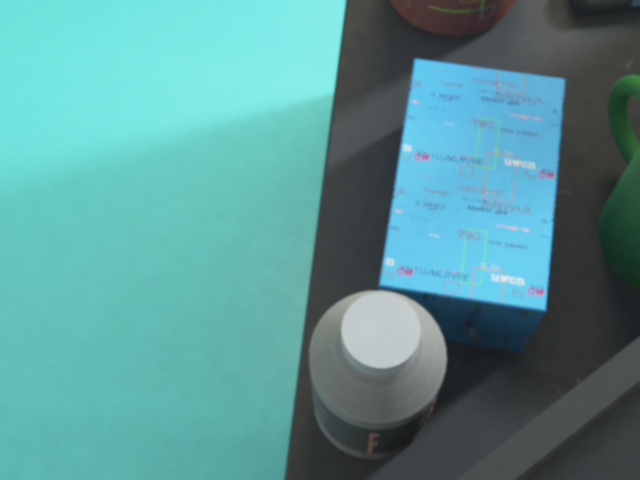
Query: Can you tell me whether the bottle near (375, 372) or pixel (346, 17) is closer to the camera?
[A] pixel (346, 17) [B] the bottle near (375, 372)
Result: B
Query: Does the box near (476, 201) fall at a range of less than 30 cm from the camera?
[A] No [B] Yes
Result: A
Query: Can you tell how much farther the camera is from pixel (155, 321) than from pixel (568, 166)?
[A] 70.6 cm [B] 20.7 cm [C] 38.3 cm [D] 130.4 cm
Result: A
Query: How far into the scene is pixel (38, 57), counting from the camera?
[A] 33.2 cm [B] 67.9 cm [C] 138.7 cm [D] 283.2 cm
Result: C
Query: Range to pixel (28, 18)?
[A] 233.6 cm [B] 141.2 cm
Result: B
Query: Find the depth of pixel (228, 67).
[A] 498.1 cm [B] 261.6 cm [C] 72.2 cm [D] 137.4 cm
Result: D
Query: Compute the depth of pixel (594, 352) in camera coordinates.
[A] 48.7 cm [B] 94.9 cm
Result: A
